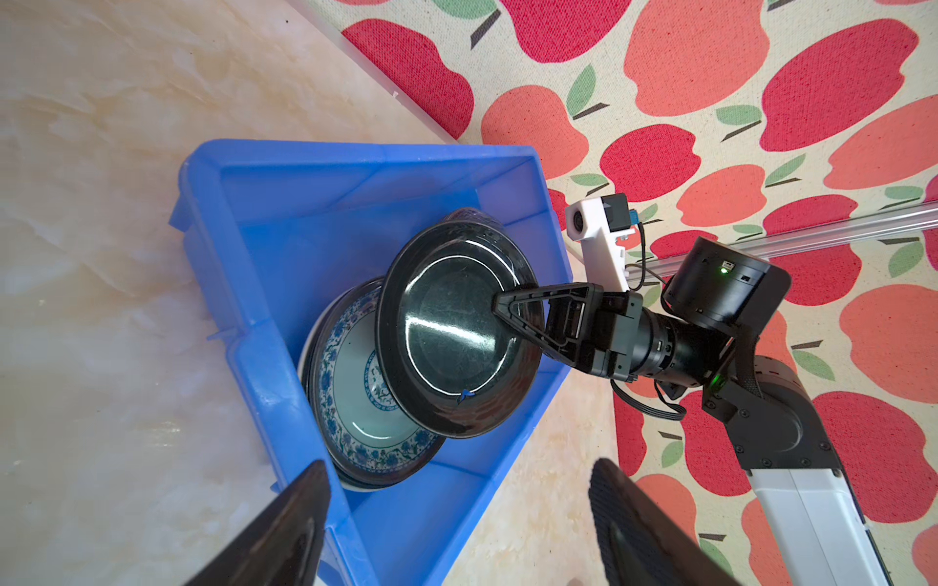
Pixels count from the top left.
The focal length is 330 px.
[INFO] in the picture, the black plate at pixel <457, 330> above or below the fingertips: above
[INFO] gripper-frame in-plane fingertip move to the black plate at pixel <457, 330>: left 0.1 cm / down 5.6 cm
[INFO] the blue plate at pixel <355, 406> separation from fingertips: 17.8 cm
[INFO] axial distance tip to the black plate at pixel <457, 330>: 15.5 cm
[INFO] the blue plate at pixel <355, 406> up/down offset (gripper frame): down 9.9 cm
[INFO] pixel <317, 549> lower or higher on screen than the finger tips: lower
